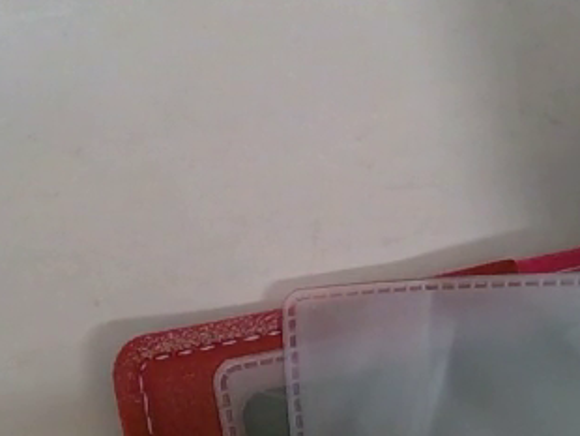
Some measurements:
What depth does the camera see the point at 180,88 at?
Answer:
That's 0.103 meters.
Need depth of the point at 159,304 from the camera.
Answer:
Roughly 0.096 meters from the viewpoint.
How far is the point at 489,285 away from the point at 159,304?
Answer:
They're about 0.044 meters apart.
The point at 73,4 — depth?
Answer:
Estimated at 0.103 meters.
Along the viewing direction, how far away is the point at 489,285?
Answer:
The point at 489,285 sits about 0.098 meters away.
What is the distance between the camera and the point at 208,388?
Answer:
Depth: 0.089 meters.
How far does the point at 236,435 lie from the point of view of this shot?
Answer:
Its depth is about 0.088 meters.
